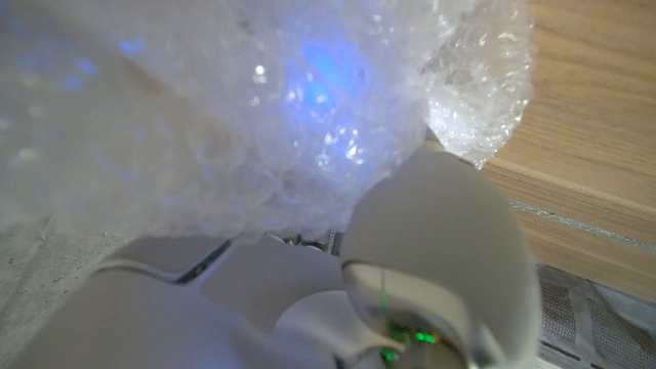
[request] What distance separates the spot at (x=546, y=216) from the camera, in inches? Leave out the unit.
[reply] 11.2
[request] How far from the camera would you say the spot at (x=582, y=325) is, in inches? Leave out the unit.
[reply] 17.8
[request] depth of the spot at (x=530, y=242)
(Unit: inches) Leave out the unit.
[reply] 15.9
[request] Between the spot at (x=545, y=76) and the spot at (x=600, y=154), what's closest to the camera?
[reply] spot at (x=545, y=76)
